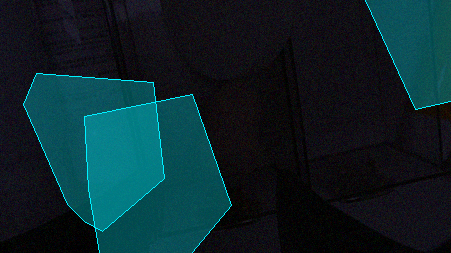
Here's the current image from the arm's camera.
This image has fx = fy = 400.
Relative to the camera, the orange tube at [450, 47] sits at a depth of 25.5 cm.
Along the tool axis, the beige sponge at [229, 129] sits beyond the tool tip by 6.4 cm.
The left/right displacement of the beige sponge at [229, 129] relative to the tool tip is 0.5 cm right.
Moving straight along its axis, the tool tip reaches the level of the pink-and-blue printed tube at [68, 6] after 8.6 cm.
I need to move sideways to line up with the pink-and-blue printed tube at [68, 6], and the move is 7.2 cm left.
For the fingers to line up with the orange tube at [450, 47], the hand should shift 14.6 cm right.
